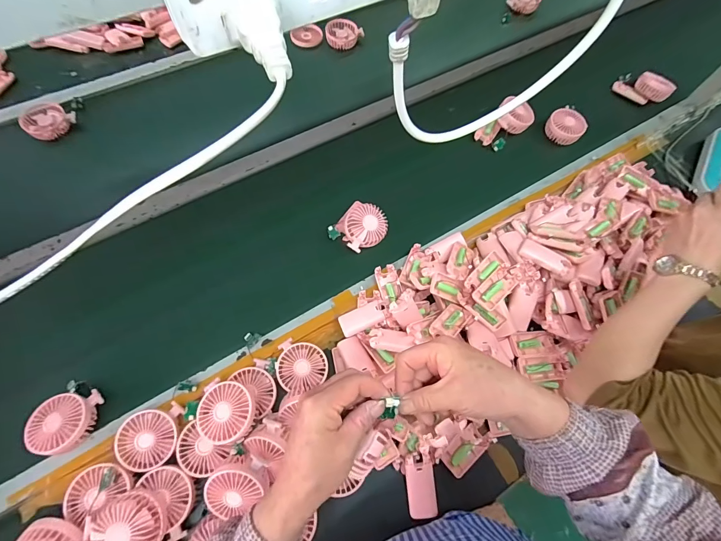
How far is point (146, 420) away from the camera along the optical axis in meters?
0.569

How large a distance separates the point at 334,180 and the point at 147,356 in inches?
26.42

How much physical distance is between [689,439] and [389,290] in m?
0.464

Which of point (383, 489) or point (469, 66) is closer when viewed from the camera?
point (383, 489)

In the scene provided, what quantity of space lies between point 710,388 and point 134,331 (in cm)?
110.8

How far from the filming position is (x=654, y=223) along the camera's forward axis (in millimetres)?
761

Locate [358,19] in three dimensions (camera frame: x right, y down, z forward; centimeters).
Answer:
(-0.6, -71.4, 100.1)

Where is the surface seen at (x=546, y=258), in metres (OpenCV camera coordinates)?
(0.355, -0.023, 0.672)

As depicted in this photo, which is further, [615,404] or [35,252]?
[35,252]

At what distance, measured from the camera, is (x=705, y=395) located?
1.351ft

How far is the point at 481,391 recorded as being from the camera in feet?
0.916

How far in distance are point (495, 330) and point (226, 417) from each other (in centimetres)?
46.7

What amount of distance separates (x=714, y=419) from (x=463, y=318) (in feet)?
1.100

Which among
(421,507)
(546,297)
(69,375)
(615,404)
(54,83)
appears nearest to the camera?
(615,404)

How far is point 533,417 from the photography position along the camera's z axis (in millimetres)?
278

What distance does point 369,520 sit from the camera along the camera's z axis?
1.905ft

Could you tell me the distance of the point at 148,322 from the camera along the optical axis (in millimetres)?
937

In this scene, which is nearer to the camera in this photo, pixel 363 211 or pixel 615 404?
pixel 615 404

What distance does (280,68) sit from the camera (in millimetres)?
155

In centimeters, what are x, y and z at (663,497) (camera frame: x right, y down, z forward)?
(22.9, 17.1, 26.6)

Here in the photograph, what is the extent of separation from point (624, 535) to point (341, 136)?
2.694 feet

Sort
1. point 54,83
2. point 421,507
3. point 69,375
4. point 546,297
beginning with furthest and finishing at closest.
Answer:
point 54,83, point 69,375, point 546,297, point 421,507

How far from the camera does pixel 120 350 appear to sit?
0.874m
